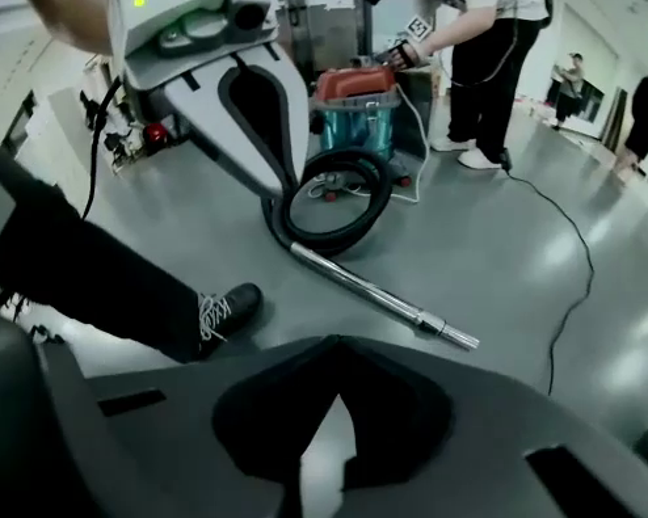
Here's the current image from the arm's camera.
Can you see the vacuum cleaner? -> yes
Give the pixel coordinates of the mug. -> can't see any mug
